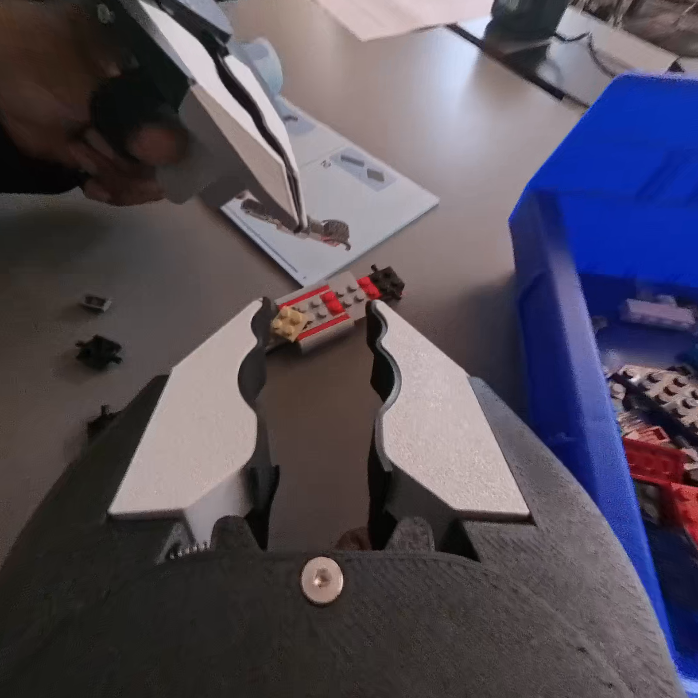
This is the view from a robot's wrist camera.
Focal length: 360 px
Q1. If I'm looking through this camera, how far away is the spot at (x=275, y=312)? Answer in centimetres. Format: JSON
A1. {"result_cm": 19.9}

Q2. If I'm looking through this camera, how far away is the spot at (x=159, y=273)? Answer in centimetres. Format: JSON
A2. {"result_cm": 21.4}

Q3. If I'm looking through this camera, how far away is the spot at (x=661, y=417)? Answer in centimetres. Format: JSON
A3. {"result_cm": 18.4}

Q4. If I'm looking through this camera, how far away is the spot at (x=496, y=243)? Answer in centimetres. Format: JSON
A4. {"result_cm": 24.5}

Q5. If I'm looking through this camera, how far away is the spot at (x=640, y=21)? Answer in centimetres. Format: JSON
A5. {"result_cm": 257.1}

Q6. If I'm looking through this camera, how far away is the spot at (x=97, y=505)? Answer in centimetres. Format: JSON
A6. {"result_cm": 6.1}

